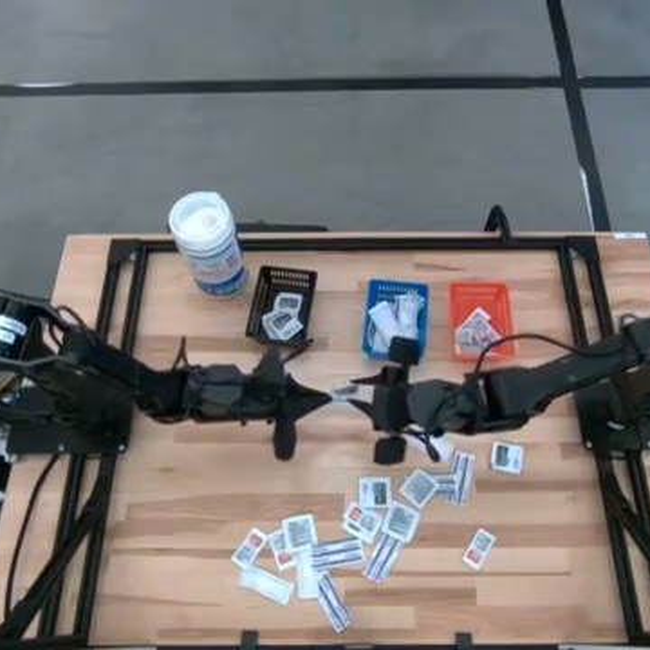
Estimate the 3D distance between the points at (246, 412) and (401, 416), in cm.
22.9
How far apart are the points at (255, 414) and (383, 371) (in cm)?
20.0
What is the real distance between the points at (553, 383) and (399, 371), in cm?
22.2
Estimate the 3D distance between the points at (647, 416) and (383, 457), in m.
0.434
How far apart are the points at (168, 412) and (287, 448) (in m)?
0.183
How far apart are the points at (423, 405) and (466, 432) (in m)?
0.102
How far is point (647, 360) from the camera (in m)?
0.673
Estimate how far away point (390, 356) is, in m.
0.845
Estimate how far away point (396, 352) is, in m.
0.841
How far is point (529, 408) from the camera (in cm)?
75.1
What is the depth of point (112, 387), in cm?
78.5
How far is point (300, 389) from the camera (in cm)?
87.7
